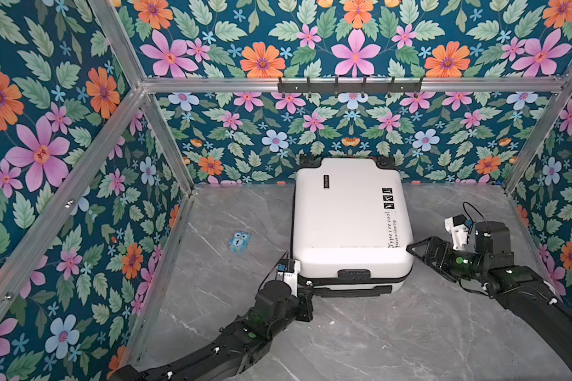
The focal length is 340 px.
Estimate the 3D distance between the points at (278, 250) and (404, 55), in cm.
66.5
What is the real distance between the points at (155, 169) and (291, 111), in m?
0.470
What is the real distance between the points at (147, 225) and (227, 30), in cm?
60.4
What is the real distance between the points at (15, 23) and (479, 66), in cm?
101.9
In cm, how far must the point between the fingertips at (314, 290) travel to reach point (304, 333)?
12.5
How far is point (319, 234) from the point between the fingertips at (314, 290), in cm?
14.8
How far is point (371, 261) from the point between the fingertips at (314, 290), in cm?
16.9
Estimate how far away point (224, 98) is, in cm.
99.3
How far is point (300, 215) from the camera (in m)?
0.877
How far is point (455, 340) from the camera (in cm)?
87.4
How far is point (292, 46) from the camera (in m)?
0.874
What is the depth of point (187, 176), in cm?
121.8
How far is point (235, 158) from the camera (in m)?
1.170
